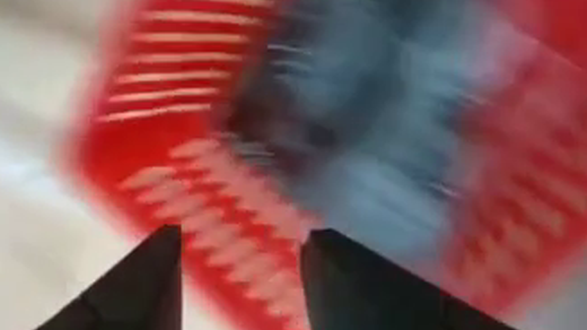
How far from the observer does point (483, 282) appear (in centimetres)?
19.1

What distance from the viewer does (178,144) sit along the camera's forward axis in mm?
195

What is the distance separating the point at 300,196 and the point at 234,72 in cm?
4.7

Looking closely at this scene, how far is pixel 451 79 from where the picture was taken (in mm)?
176

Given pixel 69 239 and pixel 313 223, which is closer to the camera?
pixel 313 223

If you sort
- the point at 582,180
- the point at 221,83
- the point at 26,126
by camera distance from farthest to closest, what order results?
the point at 26,126 > the point at 221,83 > the point at 582,180

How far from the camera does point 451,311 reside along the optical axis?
78 mm

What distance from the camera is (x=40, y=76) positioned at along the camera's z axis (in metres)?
0.231

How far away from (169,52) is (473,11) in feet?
0.276

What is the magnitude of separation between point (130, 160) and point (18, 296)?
14.7 cm

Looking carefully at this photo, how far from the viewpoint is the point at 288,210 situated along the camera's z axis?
207 mm

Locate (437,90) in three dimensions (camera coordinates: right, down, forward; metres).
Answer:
(0.040, -0.021, 0.178)

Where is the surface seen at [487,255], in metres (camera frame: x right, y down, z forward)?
(0.055, 0.026, 0.186)

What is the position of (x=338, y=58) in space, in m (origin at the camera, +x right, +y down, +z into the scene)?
(0.013, -0.032, 0.185)

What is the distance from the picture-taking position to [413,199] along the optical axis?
0.622ft

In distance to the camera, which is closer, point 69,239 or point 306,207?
point 306,207

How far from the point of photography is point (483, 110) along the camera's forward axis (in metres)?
0.175

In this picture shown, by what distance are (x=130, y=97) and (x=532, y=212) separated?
11.9cm

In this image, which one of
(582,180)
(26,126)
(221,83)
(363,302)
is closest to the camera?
(363,302)

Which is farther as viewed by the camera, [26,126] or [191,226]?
[26,126]

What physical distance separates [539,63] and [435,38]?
0.027 meters

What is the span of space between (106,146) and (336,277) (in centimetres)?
10.6

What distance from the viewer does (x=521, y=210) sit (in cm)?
18.0
